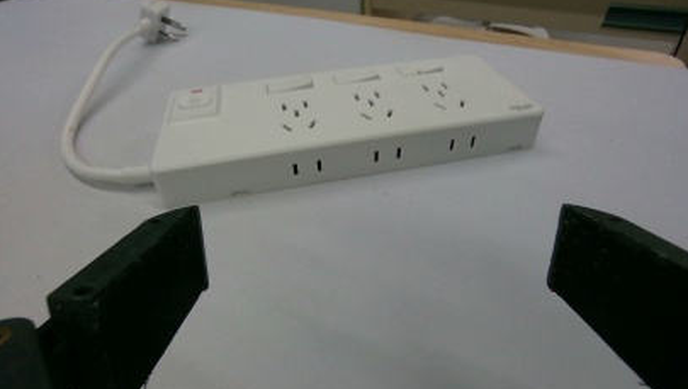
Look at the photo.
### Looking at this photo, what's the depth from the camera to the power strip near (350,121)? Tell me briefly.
8.0 inches.

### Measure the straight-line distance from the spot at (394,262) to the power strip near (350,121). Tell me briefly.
Close to 3.3 inches.

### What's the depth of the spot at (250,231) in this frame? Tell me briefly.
7.0 inches or so.

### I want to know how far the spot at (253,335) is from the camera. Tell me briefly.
5.4 inches, roughly.

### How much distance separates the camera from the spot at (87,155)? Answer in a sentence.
I'd estimate 9.0 inches.

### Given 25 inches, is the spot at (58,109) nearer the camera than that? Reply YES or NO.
YES.

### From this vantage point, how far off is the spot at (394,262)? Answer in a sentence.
The camera is 6.3 inches from the spot at (394,262).

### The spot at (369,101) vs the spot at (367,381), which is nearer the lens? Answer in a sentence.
The spot at (367,381) is closest.

